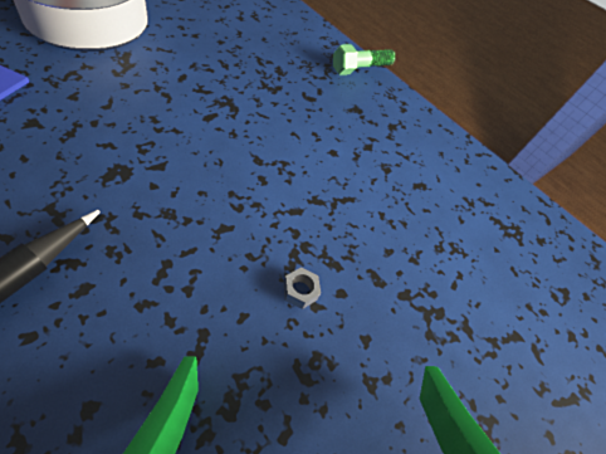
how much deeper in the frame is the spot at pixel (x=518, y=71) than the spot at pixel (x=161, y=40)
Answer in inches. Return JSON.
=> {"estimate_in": 81.6}
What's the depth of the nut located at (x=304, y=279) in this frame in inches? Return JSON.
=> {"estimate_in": 7.2}
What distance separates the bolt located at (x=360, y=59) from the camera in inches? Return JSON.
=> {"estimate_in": 11.7}
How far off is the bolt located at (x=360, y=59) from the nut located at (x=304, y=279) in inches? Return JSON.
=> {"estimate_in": 7.9}
